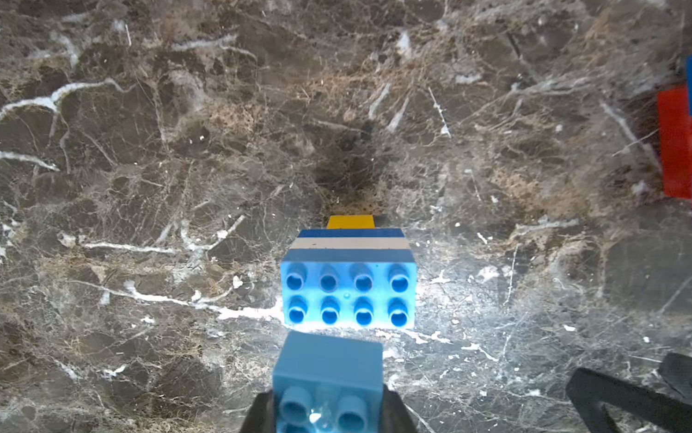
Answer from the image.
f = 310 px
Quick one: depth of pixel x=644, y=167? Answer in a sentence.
The distance between the lens and pixel x=644, y=167 is 0.225 m.
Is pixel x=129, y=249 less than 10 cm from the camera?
no
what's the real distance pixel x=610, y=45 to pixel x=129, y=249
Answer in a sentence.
The estimated distance from pixel x=129, y=249 to pixel x=610, y=45 is 0.371 m.
